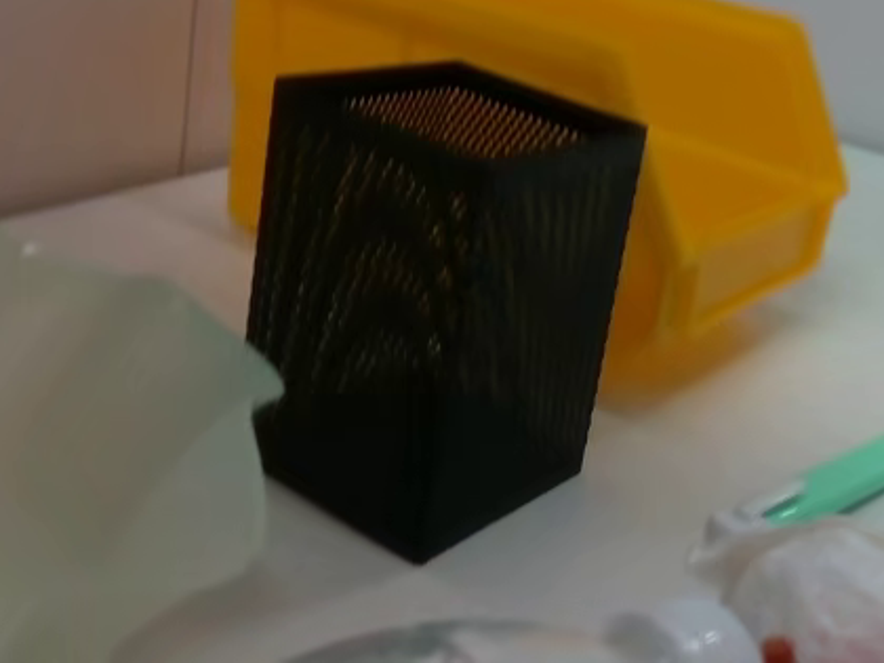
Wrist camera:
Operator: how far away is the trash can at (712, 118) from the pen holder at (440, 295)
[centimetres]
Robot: 23.8
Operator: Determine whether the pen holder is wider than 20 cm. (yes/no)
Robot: No
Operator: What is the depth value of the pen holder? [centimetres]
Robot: 30.1
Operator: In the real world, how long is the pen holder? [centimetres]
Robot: 13.5
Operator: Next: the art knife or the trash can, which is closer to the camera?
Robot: art knife
